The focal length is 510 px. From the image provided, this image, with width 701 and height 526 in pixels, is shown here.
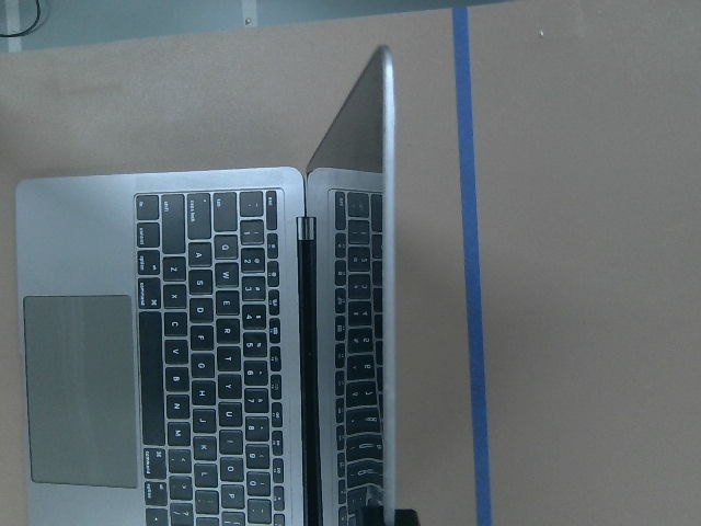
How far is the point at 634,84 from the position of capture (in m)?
0.336

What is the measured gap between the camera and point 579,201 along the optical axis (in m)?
0.341

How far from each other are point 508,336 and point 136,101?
310 millimetres

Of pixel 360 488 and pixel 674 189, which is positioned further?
pixel 674 189

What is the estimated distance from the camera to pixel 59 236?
352mm

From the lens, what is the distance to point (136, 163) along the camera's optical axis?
1.192ft

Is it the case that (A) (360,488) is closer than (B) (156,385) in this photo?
Yes

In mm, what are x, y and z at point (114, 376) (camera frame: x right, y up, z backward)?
(-163, -77, -350)

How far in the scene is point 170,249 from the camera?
1.134ft

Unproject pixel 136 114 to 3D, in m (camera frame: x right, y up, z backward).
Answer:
(-0.153, 0.108, -0.364)

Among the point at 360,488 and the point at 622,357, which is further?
the point at 622,357

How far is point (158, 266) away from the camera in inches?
13.62

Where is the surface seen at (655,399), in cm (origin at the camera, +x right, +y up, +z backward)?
(20.5, -9.0, -34.0)

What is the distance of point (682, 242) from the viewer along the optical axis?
33.6 cm

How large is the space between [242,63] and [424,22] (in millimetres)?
129

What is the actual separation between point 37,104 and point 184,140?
0.378 feet

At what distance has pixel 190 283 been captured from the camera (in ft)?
1.128

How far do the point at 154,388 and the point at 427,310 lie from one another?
19.4 centimetres

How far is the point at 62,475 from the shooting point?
355 mm

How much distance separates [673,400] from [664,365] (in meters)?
0.024

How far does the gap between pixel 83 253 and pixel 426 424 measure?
26.5 centimetres
